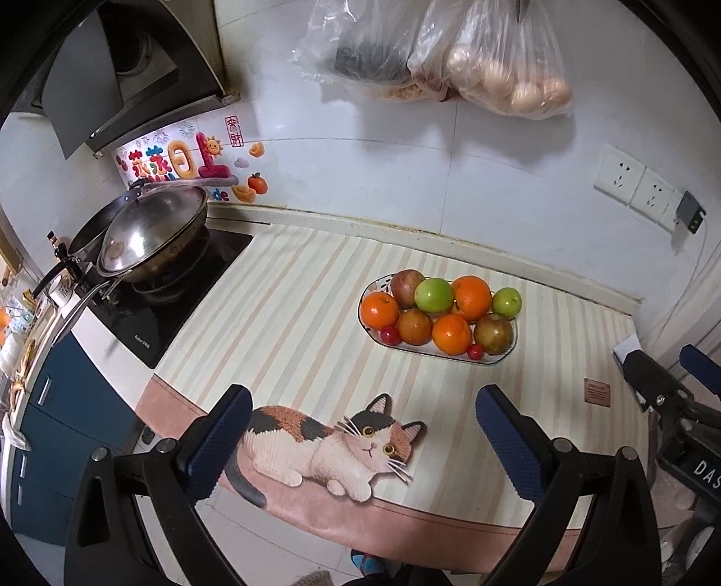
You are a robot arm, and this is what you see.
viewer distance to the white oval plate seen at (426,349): 42.2 centimetres.
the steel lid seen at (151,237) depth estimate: 41.5 centimetres.
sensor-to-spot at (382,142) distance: 42.7 centimetres.
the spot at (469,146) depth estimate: 37.6 centimetres.
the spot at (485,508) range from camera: 27.5 centimetres.
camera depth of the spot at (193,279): 55.6 centimetres.
